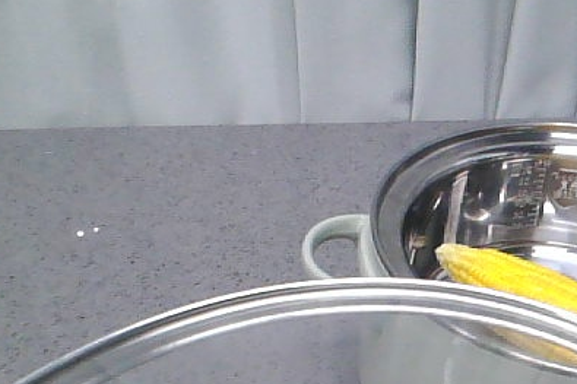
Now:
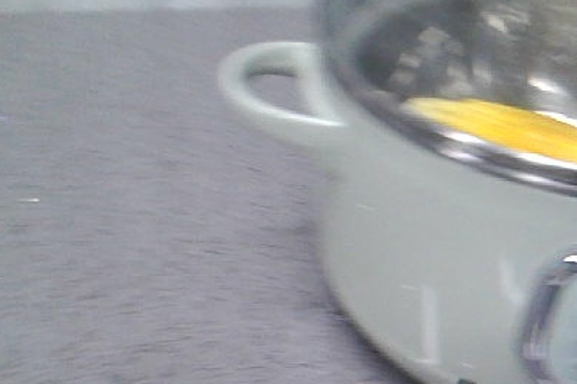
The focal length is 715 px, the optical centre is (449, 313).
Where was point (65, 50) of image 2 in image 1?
[152, 165]
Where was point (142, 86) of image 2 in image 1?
[216, 201]
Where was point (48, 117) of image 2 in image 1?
[139, 230]
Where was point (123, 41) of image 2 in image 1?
[200, 156]
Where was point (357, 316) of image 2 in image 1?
out of view
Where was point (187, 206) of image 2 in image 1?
hidden
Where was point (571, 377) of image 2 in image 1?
out of view
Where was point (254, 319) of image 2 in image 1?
out of view
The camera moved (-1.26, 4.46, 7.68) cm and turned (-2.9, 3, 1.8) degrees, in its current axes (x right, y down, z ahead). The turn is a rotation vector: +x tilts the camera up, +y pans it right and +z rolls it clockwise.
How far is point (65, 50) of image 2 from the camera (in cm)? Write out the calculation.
In image 1: (152, 165)
Lens distortion: small
With the camera's turn undone = (152, 165) rotated by (2.9, -3, -1.8) degrees = (98, 133)
Parallax in y = 133 - 50 = 83 px
Pixels from centre = 133 - 313 = -180 px
Depth = (focal length · move down - pixels from centre · move ahead) / parallax = (715 · 4.46 - (-180) · 7.68) / 83 = (3188.9 - (-1382.4)) / 83 = 4571.3 / 83 = 55.1 cm
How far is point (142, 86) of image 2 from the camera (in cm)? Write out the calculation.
In image 1: (216, 201)
Lens distortion: small
With the camera's turn undone = (216, 201) rotated by (2.9, -3, -1.8) degrees = (167, 169)
Parallax in y = 169 - 86 = 83 px
Pixels from centre = 169 - 313 = -144 px
Depth = (focal length · move down - pixels from centre · move ahead) / parallax = (715 · 4.46 - (-144) · 7.68) / 83 = (3188.9 - (-1105.92)) / 83 = 4294.82 / 83 = 51.7 cm
